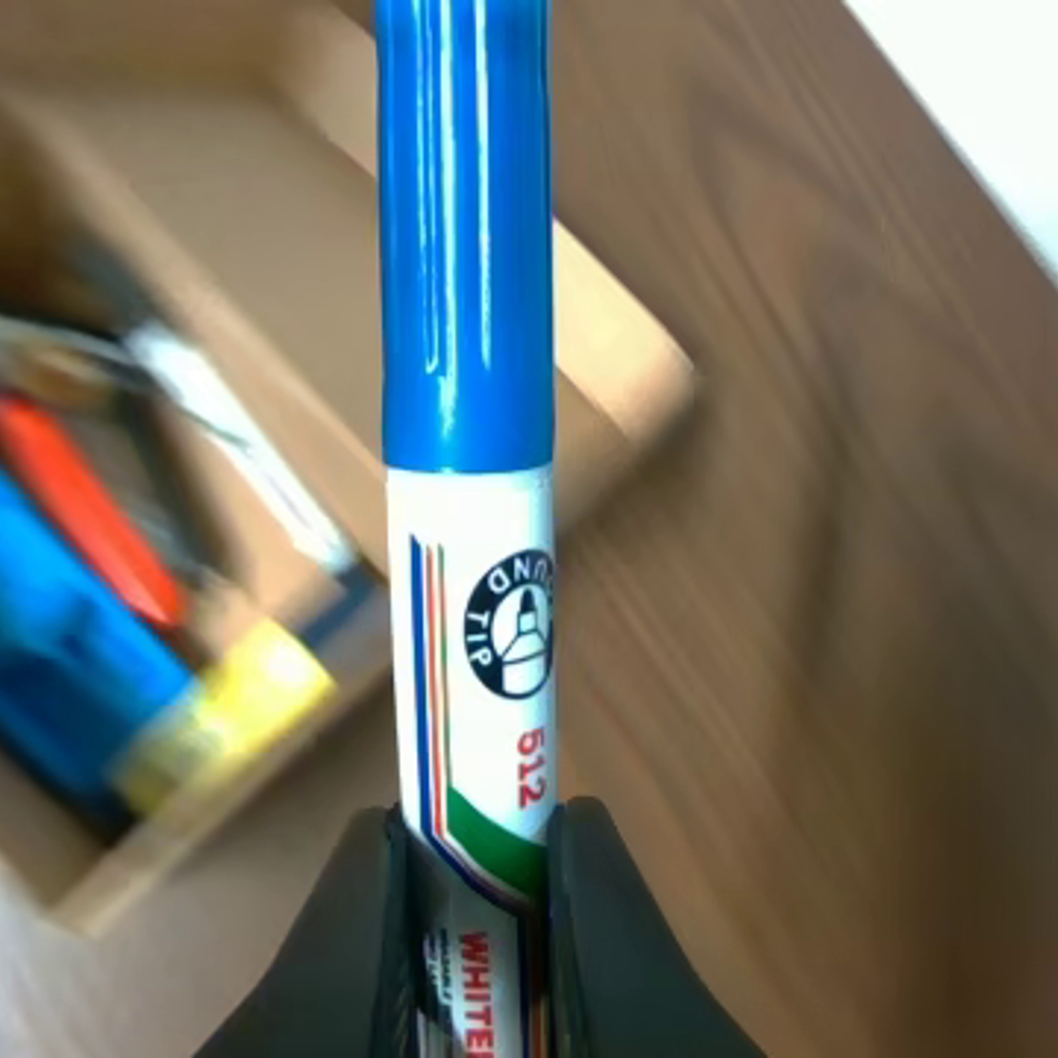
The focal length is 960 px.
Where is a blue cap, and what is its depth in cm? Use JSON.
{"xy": [462, 48], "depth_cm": 7.2}
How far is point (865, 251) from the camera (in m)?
0.43
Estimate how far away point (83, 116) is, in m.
0.28
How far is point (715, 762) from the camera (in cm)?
36.7
